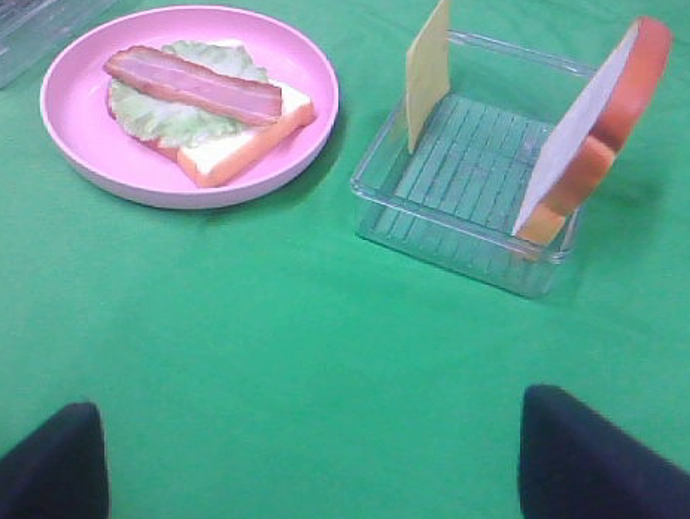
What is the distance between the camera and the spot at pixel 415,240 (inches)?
It's roughly 18.7 in from the lens.

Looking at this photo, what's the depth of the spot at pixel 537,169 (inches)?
Approximately 20.2 in.

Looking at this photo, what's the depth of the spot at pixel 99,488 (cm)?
That's 11.3 cm.

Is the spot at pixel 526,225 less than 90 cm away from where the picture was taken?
yep

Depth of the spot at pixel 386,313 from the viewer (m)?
The depth is 0.441 m.

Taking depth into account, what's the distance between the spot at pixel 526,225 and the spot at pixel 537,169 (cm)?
roughly 6.9 cm

